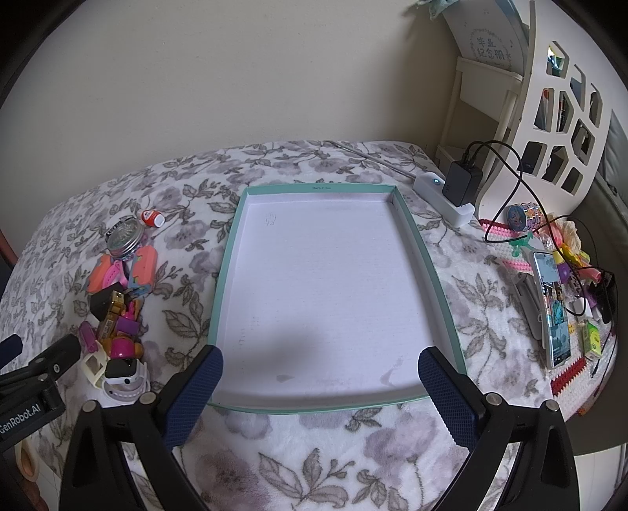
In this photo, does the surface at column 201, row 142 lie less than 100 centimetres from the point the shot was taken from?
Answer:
yes
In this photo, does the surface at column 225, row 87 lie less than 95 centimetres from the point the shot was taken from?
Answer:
yes
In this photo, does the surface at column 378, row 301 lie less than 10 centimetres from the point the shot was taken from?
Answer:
no
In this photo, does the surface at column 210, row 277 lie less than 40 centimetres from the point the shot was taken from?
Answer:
yes
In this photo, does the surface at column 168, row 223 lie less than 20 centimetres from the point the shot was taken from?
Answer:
no
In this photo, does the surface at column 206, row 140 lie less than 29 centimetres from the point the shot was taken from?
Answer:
no
